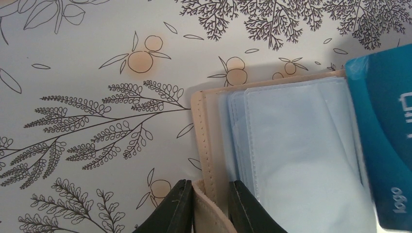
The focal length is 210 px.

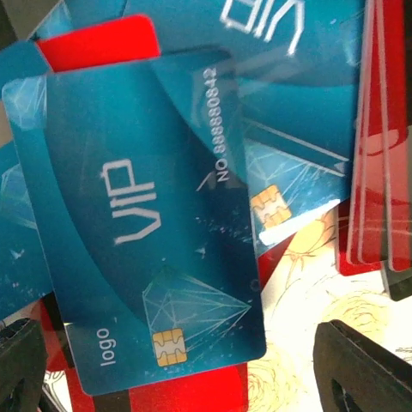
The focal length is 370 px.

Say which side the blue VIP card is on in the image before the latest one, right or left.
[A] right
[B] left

[A]

